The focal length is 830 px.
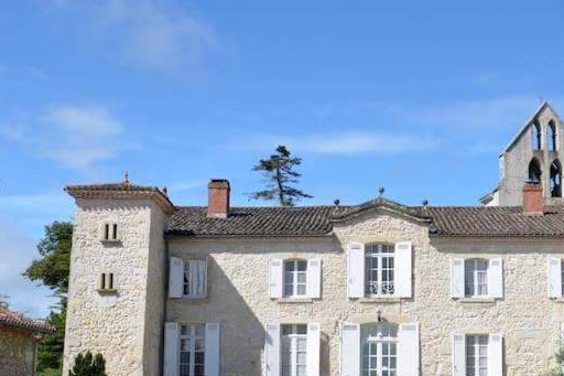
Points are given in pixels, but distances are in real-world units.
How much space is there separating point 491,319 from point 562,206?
5.15m

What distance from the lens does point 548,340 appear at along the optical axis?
73.8 feet

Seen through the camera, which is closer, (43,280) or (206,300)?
(206,300)

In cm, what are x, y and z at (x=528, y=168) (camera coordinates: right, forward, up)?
(1033, 3410, 85)

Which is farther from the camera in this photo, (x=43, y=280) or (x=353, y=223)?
(x=43, y=280)

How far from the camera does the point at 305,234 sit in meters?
23.8

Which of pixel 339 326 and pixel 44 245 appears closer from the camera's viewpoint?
pixel 339 326

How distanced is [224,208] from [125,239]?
11.4 ft

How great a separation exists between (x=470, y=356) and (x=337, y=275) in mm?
4440

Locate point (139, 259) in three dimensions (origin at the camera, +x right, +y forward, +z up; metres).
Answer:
(-3.79, 22.89, -1.95)

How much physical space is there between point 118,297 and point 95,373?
470cm

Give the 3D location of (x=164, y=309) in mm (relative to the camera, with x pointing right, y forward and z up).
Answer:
(-3287, 23939, -3448)

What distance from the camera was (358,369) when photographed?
74.8 ft

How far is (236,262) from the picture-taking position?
946 inches

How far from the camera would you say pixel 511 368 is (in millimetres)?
22465

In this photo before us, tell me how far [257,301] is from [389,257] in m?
3.98

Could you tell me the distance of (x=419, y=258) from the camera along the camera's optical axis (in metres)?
23.6

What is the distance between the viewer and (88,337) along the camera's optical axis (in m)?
22.7

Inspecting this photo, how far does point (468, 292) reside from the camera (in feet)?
76.1

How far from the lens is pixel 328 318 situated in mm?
23415

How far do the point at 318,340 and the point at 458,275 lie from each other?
4388 mm
